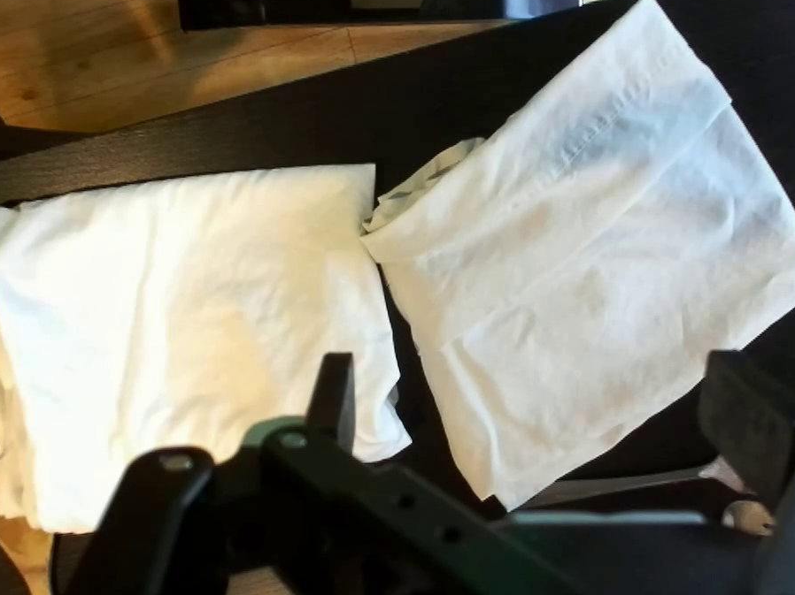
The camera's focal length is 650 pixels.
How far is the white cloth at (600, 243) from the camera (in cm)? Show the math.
True size ≈ 25.9 cm
Edge pixels: (427, 376), (747, 132)
Size in the image = √((747 − 427)² + (376 − 132)²) = 402 px
Depth = focal length × true size / size in the image = 650 × 25.9 / 402 = 41.9 cm
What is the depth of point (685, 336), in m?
0.43
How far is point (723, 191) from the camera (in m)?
0.41
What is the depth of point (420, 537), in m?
0.09
